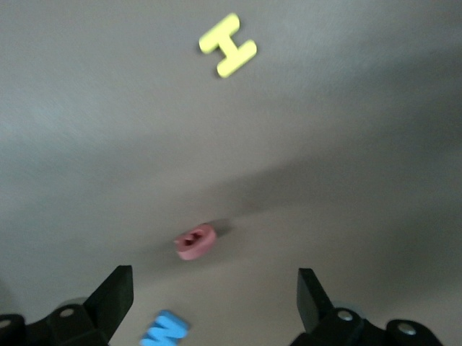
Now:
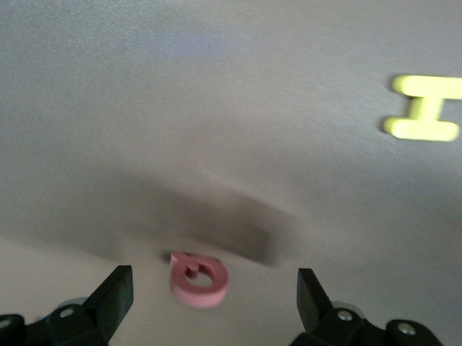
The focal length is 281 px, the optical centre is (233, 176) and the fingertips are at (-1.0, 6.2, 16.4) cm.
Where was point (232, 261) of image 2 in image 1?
[215, 218]
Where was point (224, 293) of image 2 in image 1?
[212, 237]
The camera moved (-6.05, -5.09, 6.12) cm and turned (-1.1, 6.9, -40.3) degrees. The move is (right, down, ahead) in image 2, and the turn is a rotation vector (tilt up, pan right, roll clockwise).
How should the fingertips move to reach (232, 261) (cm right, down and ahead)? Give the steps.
In image 1: (215, 218)
Lens distortion: small
Corrected for the turn = (215, 218) rotated by (1.1, -6.9, 40.3) degrees = (162, 180)
Parallax in y = 180 - 261 = -81 px
Pixels from centre = 180 - 176 = 4 px
Depth = (focal length · move down - pixels from centre · move ahead) / parallax = (281 · (-5.09) - 4 · 6.12) / (-81) = (-1430.29 - 24.48) / (-81) = -1454.77 / (-81) = 18.0 cm
Right of the camera = (x - centre x) · depth / focal length = (232 - 233) · 18.0 / 281 = -0.1 cm
Down from the camera = (y - centre y) · depth / focal length = (261 - 176) · 18.0 / 281 = 5.4 cm
Offset = (right, down, depth) - fingertips = (-0.1, 5.4, 18.0) - (-1.0, 6.2, 16.4) = (0.9, -0.8, 1.6) cm
Between the fingers? no
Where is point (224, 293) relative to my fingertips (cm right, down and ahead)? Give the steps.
In image 1: (212, 237)
Lens distortion: small
Corrected for the turn = (212, 237) rotated by (1.1, -6.9, 40.3) degrees = (147, 193)
Parallax in y = 193 - 293 = -100 px
Pixels from centre = 193 - 176 = 17 px
Depth = (focal length · move down - pixels from centre · move ahead) / parallax = (281 · (-5.09) - 17 · 6.12) / (-100) = (-1430.29 - 104.04) / (-100) = -1534.33 / (-100) = 15.3 cm
Right of the camera = (x - centre x) · depth / focal length = (224 - 233) · 15.3 / 281 = -0.5 cm
Down from the camera = (y - centre y) · depth / focal length = (293 - 176) · 15.3 / 281 = 6.4 cm
Offset = (right, down, depth) - fingertips = (-0.5, 6.4, 15.3) - (-1.0, 6.2, 16.4) = (0.5, 0.2, -1.1) cm
Between the fingers? yes
